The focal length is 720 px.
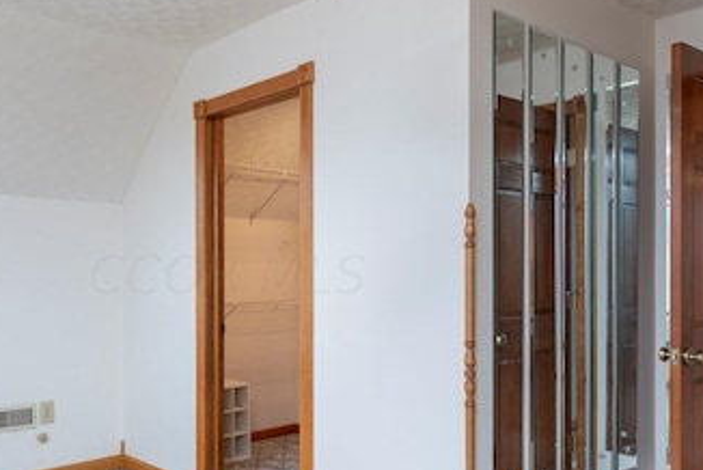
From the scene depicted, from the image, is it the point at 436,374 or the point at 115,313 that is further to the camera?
the point at 115,313

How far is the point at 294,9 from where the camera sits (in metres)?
3.26

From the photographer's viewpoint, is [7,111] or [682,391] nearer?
[682,391]

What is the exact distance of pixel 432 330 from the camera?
2.70m

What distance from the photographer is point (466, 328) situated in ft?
8.52

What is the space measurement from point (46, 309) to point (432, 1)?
8.53ft

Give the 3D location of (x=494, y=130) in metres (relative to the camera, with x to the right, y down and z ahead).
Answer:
(0.49, -0.37, 2.74)

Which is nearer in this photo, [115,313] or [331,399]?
[331,399]

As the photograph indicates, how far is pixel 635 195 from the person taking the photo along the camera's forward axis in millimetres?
3462

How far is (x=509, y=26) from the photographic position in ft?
9.27

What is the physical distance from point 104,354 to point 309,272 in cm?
169

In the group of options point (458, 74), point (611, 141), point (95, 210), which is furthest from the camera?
point (95, 210)

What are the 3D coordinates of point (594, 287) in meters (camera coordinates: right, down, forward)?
(0.98, 0.23, 3.20)

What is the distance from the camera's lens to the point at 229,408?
440cm

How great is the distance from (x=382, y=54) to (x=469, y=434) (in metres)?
1.46

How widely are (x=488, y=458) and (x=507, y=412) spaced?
20 cm

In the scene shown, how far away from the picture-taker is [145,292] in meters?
4.04

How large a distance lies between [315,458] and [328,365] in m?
0.41

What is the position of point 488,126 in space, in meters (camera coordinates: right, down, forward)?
(0.47, -0.38, 2.71)

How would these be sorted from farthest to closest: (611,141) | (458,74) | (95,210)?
(95,210), (611,141), (458,74)

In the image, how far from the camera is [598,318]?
322 cm

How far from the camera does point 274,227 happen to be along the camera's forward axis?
5.26m

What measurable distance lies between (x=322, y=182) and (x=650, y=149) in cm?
153
